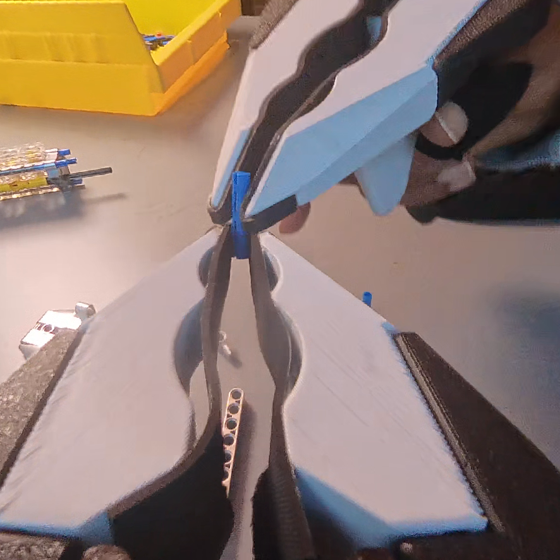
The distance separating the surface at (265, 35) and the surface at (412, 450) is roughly 151 mm.
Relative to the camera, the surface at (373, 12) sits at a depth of 192 mm.
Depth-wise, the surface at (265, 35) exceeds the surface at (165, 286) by 69 mm.
